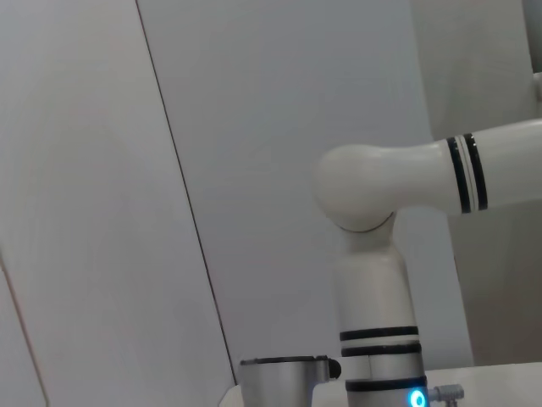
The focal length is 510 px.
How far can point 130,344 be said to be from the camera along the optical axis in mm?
639

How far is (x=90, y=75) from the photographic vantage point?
25.74 inches

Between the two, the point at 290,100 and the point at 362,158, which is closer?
the point at 362,158

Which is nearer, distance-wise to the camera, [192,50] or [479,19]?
[192,50]

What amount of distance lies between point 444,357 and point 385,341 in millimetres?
356

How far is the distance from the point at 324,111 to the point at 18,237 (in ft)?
1.508

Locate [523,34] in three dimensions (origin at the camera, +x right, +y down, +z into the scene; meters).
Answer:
(0.821, -0.546, 1.655)

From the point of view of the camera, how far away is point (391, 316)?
50.7cm

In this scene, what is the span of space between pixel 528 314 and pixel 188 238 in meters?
1.464

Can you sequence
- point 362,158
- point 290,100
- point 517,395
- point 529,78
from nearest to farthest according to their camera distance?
point 362,158, point 517,395, point 290,100, point 529,78

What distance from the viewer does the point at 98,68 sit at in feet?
2.212

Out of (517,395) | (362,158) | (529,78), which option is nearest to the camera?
(362,158)

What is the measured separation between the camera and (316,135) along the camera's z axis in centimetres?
78.4

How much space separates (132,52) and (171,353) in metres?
0.437

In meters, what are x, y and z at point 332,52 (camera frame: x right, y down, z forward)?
(0.097, -0.223, 0.755)

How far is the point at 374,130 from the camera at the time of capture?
2.511 feet

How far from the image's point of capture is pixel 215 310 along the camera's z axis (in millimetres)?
874

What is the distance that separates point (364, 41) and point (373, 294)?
15.71 inches

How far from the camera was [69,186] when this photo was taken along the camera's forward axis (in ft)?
1.910

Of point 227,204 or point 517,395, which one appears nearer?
point 517,395

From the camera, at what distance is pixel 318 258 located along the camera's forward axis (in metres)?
0.823

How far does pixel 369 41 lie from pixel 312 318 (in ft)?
1.434

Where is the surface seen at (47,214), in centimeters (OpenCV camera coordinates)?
(-22.7, 0.8, 54.3)
